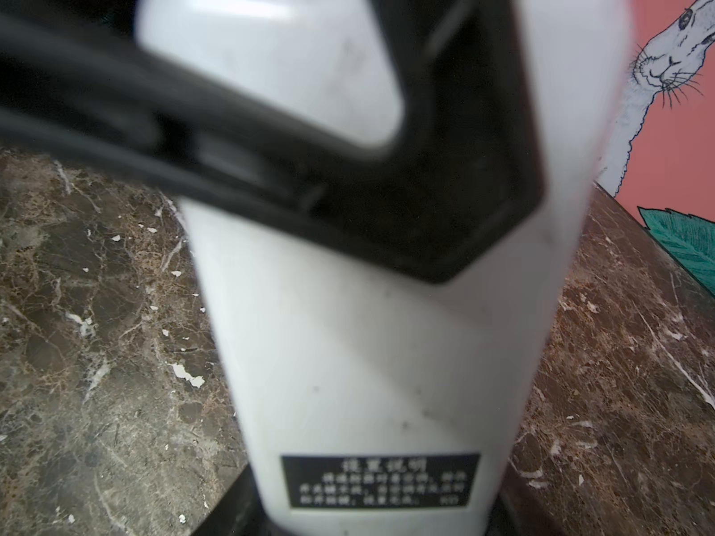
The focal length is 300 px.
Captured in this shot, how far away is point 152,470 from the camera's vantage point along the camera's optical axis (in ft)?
0.77

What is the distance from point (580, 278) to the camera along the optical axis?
0.36m

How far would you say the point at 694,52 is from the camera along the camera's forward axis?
13.47 inches

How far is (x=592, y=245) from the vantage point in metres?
0.38

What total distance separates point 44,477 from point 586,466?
44.6cm

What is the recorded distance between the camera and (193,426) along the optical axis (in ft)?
0.82

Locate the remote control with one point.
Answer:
[381,371]

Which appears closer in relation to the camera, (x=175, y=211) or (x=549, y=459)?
(x=549, y=459)

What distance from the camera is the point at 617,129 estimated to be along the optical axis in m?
0.42

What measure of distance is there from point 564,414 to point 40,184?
57.4 cm

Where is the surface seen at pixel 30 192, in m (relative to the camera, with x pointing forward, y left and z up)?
(0.324, 0.326, 0.071)

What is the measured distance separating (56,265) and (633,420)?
0.58m

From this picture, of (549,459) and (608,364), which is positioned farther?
(608,364)

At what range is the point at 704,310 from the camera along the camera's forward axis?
1.173 ft

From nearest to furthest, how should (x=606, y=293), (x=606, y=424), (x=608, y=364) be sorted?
1. (x=606, y=424)
2. (x=608, y=364)
3. (x=606, y=293)

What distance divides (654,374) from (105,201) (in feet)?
2.03

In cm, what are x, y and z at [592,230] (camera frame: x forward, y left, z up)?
(39.3, -32.3, 4.8)

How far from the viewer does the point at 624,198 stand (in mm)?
446
